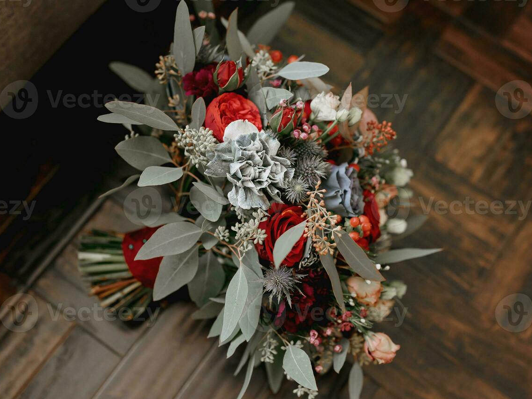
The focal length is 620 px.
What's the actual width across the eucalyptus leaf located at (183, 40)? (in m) about 0.021 metres
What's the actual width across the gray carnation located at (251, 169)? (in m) about 0.072 metres
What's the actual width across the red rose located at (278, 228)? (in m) about 0.057 metres
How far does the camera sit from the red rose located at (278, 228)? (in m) about 0.578 metres
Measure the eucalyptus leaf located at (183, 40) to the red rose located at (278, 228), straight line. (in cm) about 22.5 centimetres
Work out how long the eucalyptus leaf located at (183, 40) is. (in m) about 0.075 metres
